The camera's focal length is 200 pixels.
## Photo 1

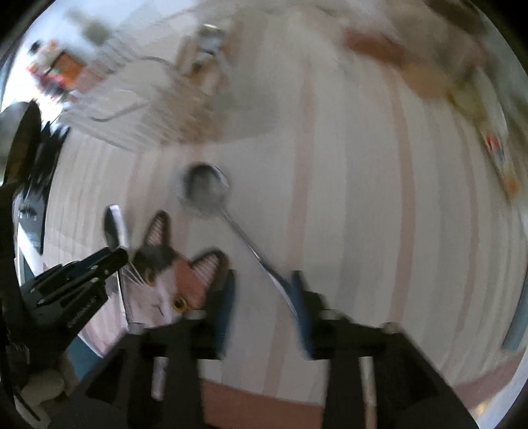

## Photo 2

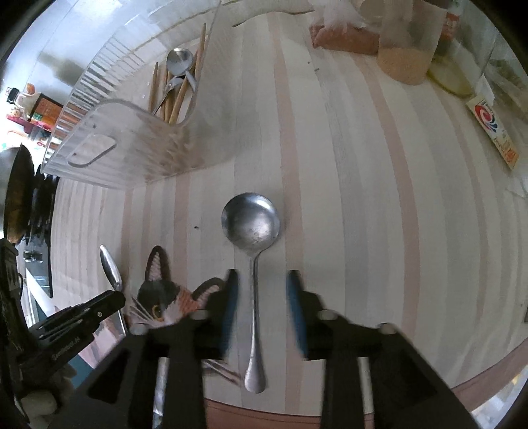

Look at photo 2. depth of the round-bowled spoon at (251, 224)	13.2 cm
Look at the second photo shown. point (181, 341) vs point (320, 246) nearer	point (181, 341)
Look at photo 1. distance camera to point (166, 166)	16.1 cm
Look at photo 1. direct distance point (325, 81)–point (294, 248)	14.2 cm
